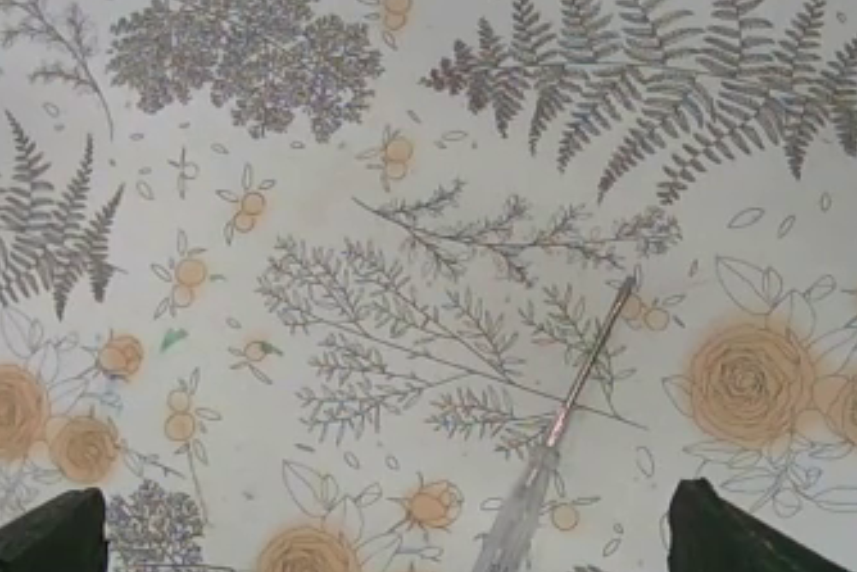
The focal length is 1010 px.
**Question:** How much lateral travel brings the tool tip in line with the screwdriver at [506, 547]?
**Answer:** 3.9 centimeters right

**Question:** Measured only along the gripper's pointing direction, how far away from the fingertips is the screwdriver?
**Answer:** 10.1 centimeters

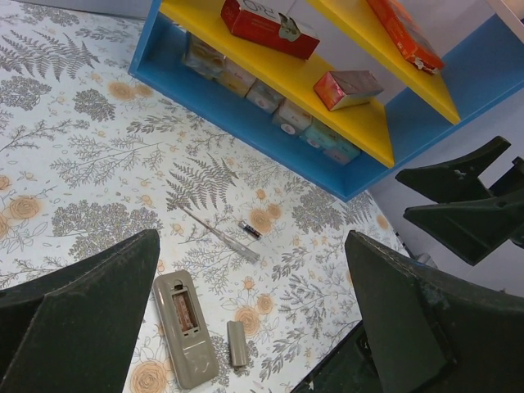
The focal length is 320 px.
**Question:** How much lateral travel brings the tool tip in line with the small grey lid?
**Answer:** 2.6 centimeters left

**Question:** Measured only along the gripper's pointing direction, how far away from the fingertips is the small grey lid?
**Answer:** 5.9 centimeters

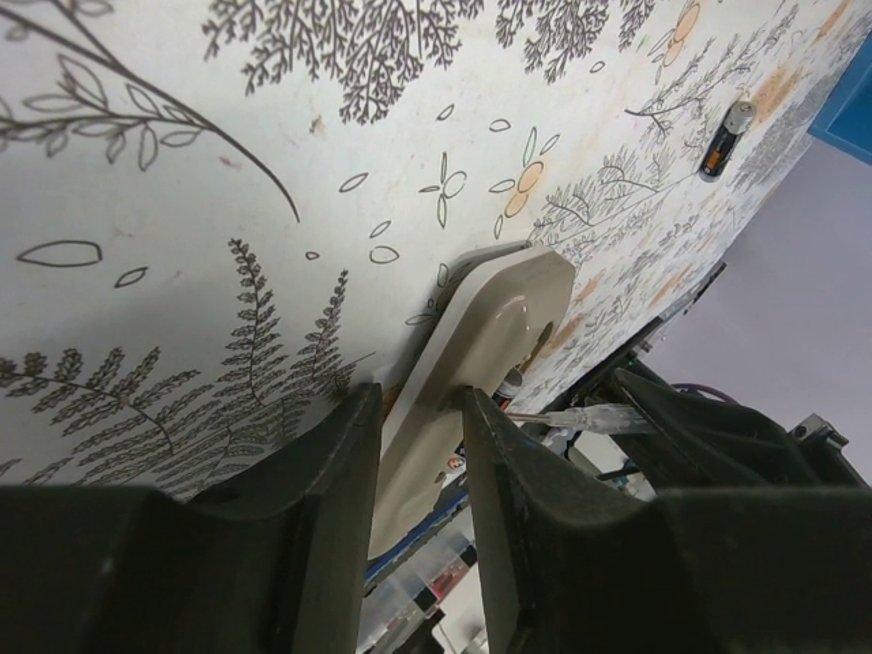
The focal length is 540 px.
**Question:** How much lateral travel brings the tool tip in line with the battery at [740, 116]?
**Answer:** 13.3 centimeters right

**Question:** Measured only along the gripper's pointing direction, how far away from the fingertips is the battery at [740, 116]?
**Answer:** 13.1 centimeters

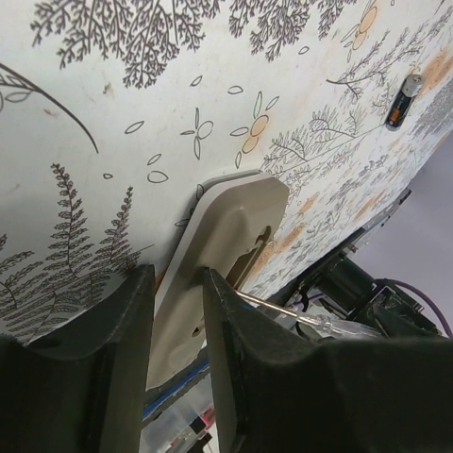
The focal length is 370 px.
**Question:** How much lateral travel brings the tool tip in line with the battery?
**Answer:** 14.0 centimeters right

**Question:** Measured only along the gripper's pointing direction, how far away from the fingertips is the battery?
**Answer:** 12.7 centimeters

